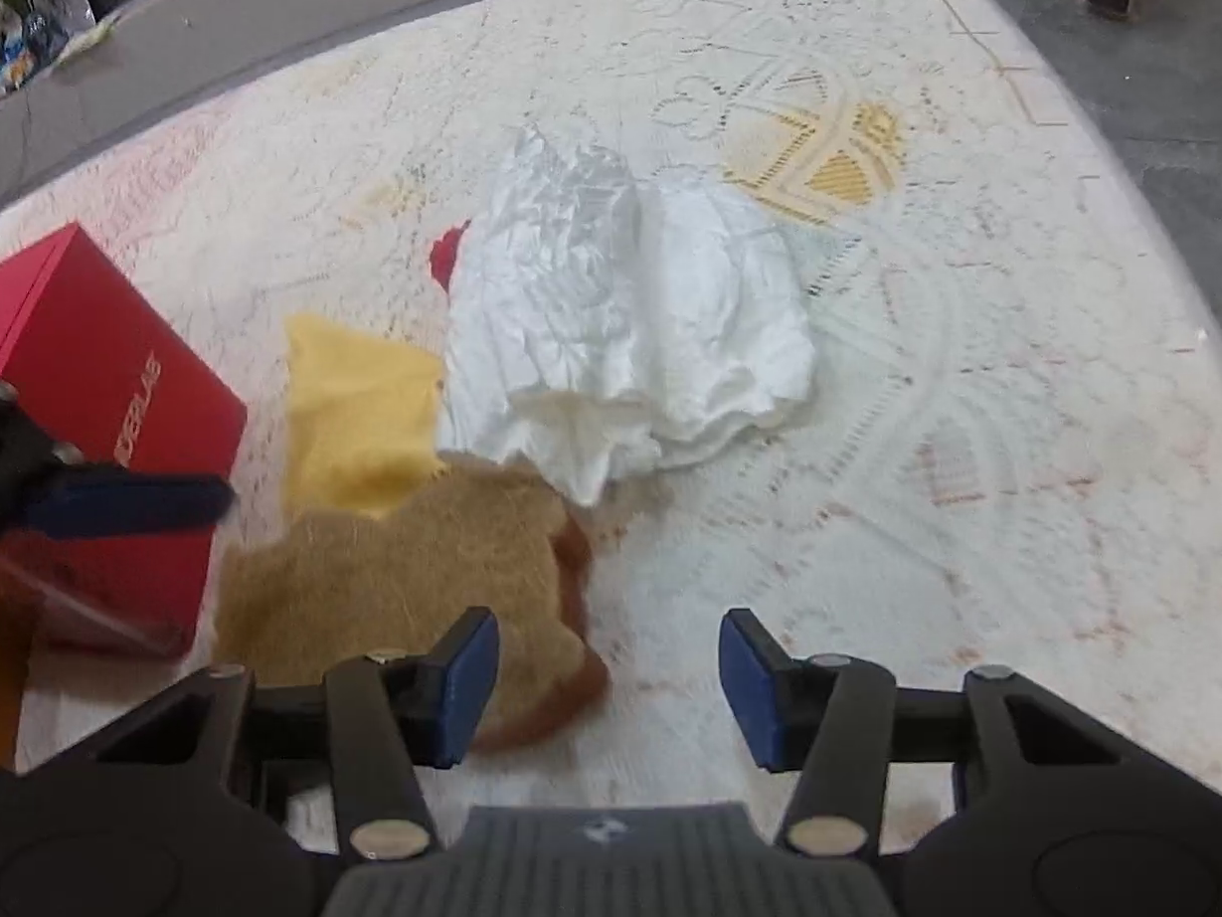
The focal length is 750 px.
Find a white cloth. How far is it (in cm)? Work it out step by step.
Pixel: (624, 322)
Edge pixels: (451, 286), (810, 390)
Size in the image = √((810 - 451)² + (390 - 286)²) = 374 px
Physical size ≈ 11.3 cm
Depth = focal length · physical size / size in the image = 750 · 11.3 / 374 = 22.7 cm
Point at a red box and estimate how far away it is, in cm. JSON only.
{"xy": [51, 322], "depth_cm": 18.3}
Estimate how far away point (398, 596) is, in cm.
18.8
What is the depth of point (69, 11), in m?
1.456
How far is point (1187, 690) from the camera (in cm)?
15.1
